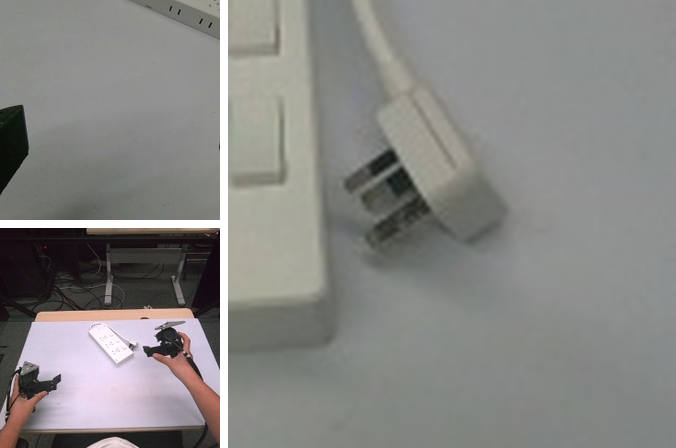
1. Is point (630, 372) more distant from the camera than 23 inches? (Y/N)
N.
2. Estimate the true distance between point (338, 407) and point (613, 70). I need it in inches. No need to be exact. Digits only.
6
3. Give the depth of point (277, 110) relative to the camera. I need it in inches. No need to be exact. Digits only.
10
